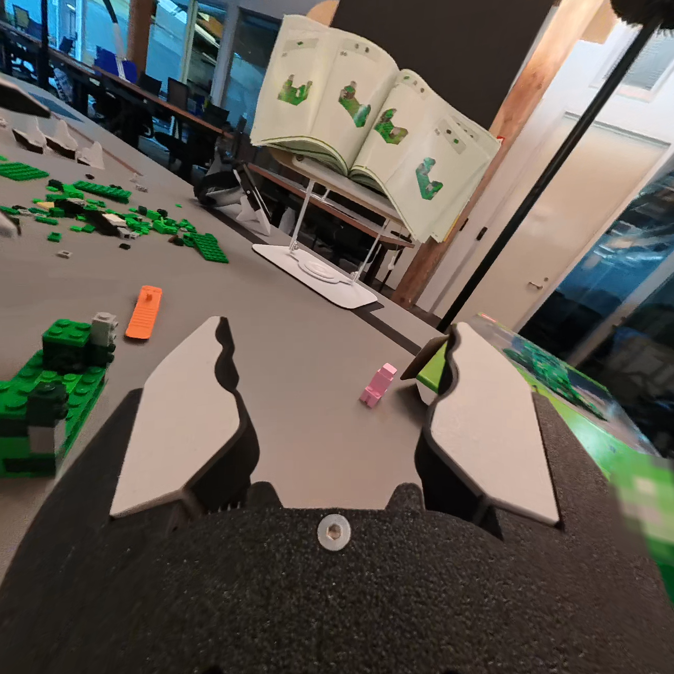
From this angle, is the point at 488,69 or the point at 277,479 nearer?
the point at 277,479

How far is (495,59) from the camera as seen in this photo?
0.428 m

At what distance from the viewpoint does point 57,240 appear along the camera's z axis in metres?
0.272

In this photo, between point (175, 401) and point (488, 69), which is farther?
point (488, 69)

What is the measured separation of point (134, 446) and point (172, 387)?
0.065ft

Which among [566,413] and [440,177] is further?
[440,177]

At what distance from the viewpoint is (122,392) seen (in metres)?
0.174

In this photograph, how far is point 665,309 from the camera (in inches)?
109.77

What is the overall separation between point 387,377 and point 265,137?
38.4 cm

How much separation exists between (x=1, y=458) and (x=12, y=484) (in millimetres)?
14

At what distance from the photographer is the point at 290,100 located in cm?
40.1

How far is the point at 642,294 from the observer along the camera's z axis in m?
2.840

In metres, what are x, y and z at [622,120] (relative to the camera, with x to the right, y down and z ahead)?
(2.624, -1.990, 2.595)

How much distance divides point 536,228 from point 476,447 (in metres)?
3.919

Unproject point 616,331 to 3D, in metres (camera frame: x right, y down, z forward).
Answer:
(2.934, -0.061, 2.967)

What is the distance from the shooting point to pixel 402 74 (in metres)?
0.420

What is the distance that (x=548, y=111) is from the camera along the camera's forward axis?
111.18 inches
